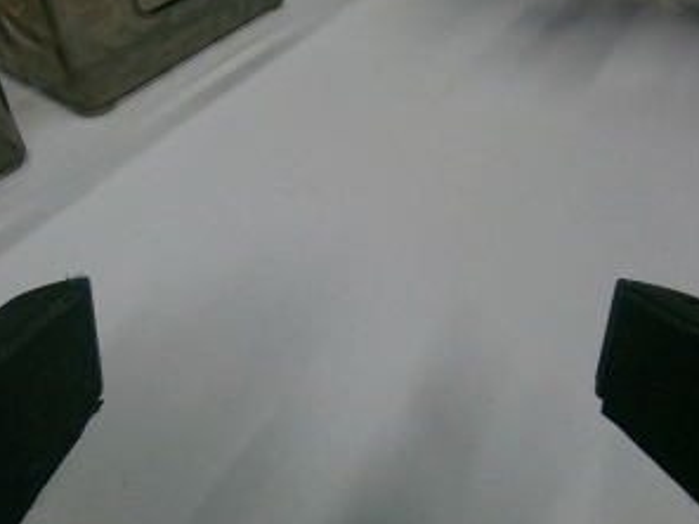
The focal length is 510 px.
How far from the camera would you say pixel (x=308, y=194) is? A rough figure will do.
about 200 millimeters
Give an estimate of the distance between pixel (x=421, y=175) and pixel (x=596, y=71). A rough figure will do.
about 144 millimeters
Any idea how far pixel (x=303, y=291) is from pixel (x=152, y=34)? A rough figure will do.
about 139 millimeters
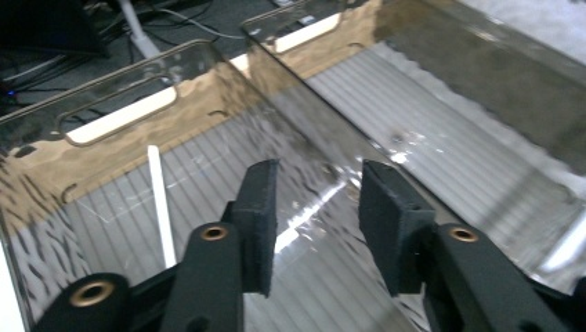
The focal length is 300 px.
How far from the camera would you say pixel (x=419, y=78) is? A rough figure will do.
about 313 millimeters
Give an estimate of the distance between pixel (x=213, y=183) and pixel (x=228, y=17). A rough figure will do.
about 1504 millimeters
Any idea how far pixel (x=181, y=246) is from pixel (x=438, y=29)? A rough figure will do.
about 289 millimeters
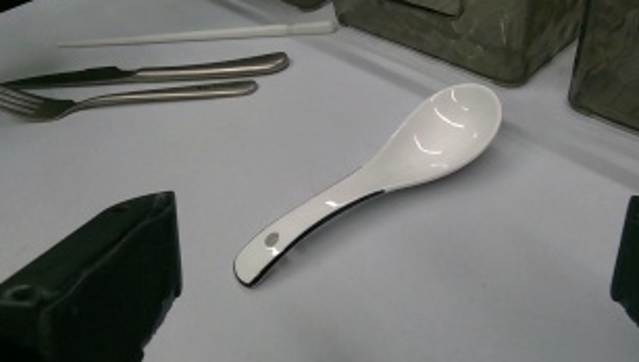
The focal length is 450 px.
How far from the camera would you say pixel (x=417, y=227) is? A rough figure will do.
about 183 millimeters
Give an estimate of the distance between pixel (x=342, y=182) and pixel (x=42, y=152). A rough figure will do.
about 202 millimeters
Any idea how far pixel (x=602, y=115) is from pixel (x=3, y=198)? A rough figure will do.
about 316 millimeters
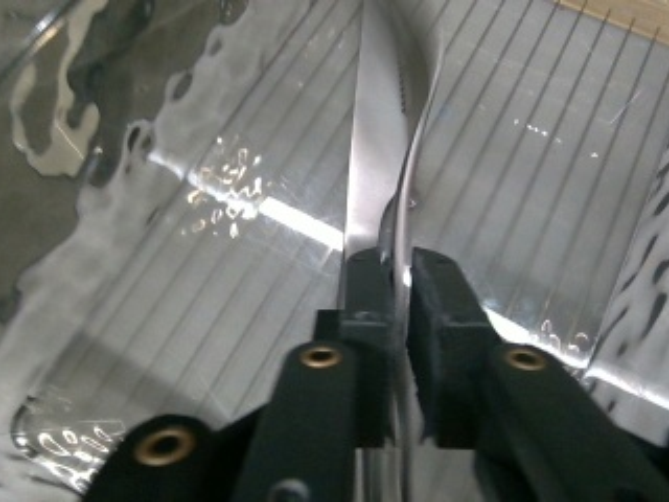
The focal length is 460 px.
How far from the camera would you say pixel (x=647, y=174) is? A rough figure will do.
about 158 millimeters
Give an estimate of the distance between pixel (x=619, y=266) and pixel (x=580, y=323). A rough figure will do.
about 25 millimeters
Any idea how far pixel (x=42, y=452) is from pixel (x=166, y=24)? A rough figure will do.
about 162 millimeters
